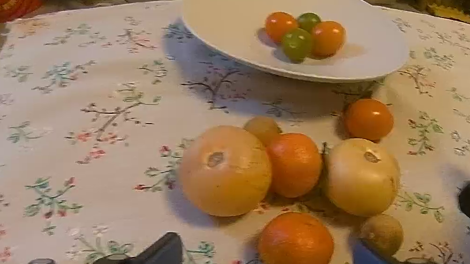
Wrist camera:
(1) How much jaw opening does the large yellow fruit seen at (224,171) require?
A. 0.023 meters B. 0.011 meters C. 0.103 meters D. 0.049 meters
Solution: D
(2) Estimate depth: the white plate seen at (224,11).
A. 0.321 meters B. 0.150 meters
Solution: A
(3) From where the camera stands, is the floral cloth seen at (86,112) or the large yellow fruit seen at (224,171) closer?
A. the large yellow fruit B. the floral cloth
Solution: A
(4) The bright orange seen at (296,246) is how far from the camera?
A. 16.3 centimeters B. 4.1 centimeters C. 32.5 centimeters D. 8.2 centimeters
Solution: A
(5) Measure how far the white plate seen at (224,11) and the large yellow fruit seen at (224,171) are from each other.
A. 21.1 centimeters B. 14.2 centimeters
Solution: A
